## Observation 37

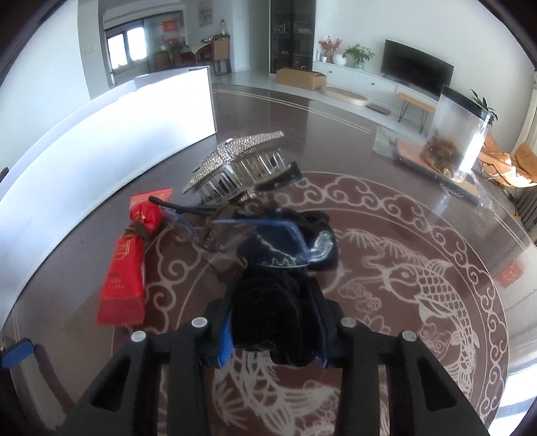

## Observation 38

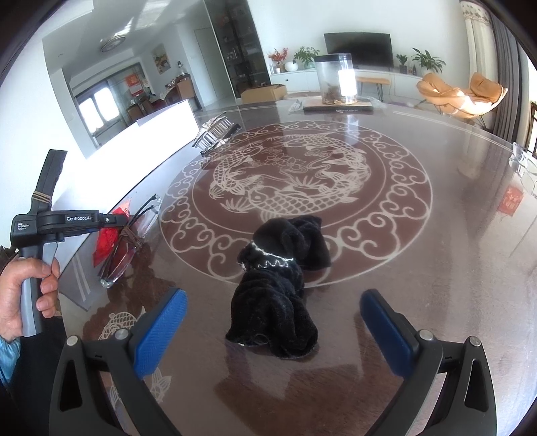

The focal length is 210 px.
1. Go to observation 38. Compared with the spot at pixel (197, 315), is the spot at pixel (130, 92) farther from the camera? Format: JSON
{"result": true}
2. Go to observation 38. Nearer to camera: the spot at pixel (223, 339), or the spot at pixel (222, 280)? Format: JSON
{"result": "spot at pixel (223, 339)"}
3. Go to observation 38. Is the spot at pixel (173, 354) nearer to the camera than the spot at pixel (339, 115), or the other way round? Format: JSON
{"result": "spot at pixel (173, 354)"}
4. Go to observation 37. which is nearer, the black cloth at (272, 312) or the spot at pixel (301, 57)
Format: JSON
{"result": "black cloth at (272, 312)"}
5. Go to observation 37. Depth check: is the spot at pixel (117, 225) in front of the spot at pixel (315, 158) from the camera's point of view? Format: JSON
{"result": true}
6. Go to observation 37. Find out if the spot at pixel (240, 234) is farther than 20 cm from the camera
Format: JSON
{"result": false}
